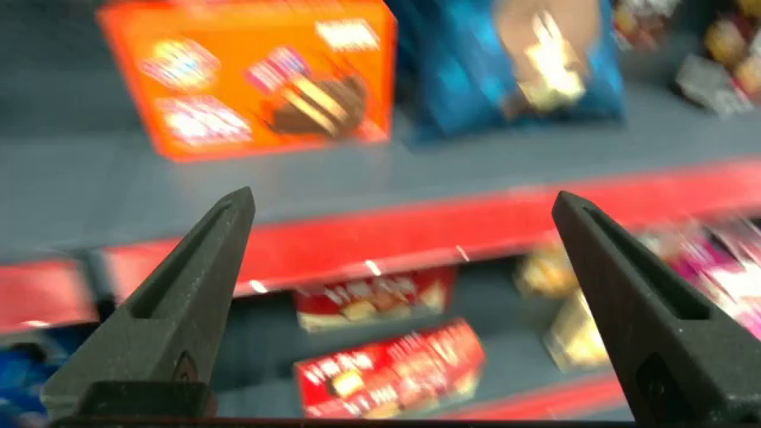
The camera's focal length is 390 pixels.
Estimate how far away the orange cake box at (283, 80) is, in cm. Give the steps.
Actual span ≈ 18.4 cm
Opposite edges: (126, 80), (392, 80)
Span in pixels = 392 − 126 = 266 px
Distance from the camera = focal length × actual span / span in pixels = 390 × 18.4 / 266 = 27.0 cm
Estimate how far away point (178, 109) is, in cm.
27.9
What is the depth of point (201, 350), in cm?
8.3
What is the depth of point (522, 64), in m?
0.288
